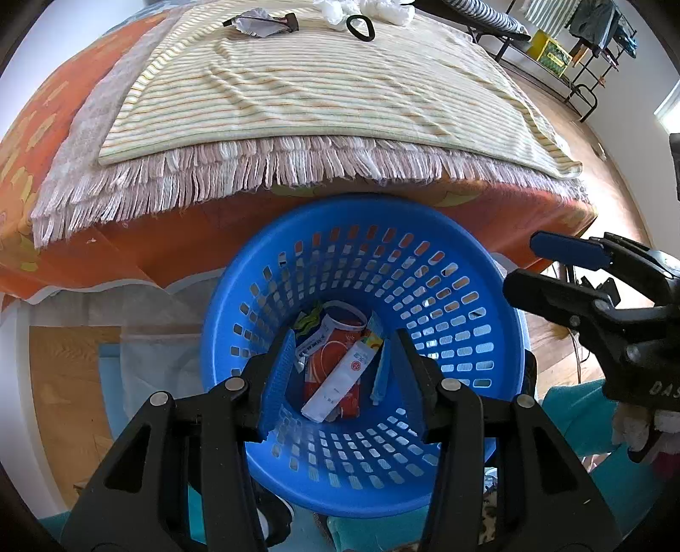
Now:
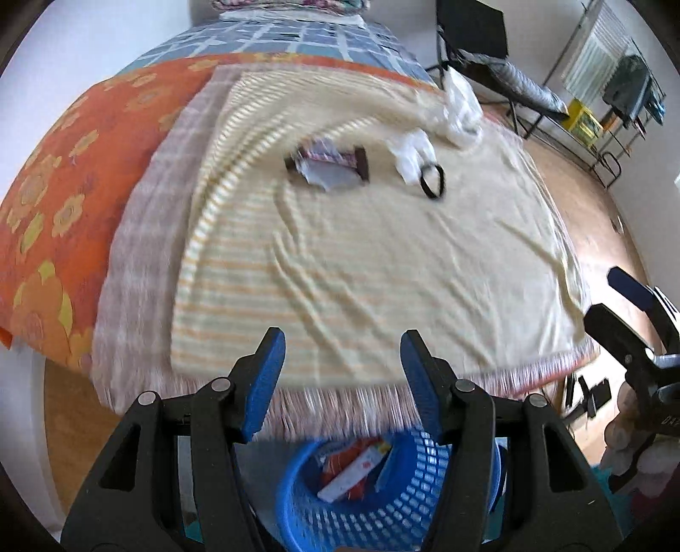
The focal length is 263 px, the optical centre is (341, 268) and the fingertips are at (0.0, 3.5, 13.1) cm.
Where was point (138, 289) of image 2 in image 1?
[89, 128]
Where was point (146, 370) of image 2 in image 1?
[78, 178]
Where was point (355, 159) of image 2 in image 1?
[286, 19]
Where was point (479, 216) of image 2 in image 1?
[416, 54]
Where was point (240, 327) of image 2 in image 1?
[171, 113]
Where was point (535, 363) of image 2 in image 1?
[515, 165]
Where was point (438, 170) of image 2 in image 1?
[365, 20]
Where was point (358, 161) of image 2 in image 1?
[288, 19]
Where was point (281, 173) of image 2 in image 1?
[221, 36]
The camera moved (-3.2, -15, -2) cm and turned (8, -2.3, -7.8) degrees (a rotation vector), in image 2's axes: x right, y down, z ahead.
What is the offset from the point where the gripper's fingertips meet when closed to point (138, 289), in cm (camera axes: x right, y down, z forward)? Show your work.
In image 1: (89, 128)
Lens distortion: too large to triangulate
Depth: about 16.6 cm
Right of the camera: about -16.5 cm
Down from the camera: about 1.7 cm
From the fingertips = (right, down, depth) - fingertips = (-16.5, 1.7, 16.6) - (0.0, 3.5, 13.1) = (-16.5, -1.8, 3.5) cm
If I closed now, would that point be between the fingertips? no
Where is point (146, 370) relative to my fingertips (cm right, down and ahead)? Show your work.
In image 1: (78, 178)
Lens distortion: too large to triangulate
Depth: about 14.4 cm
Right of the camera: about -14.5 cm
Down from the camera: about 7.6 cm
From the fingertips = (right, down, depth) - fingertips = (-14.5, 7.6, 14.4) - (0.0, 3.5, 13.1) = (-14.5, 4.1, 1.3) cm
If I closed now, would that point be between the fingertips? no
